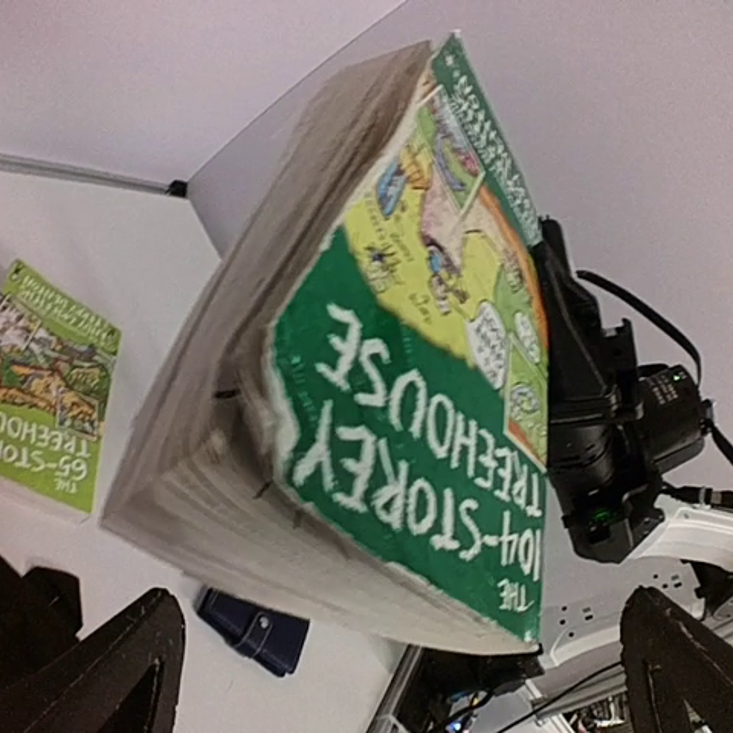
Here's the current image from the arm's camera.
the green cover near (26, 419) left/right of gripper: Left.
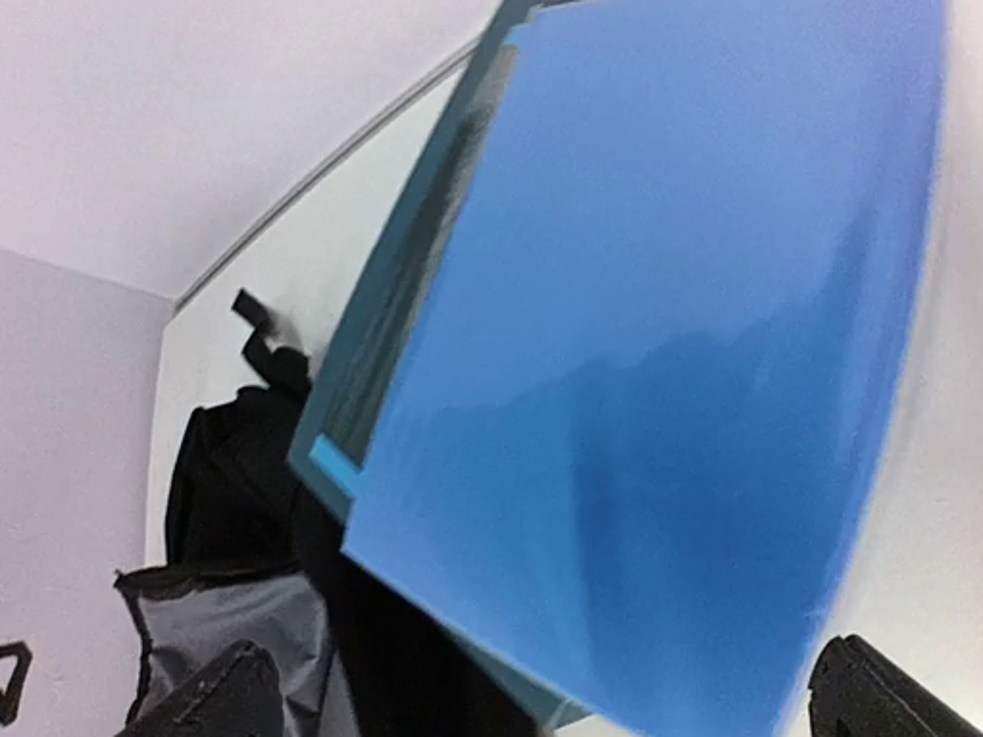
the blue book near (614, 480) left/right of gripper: Right.
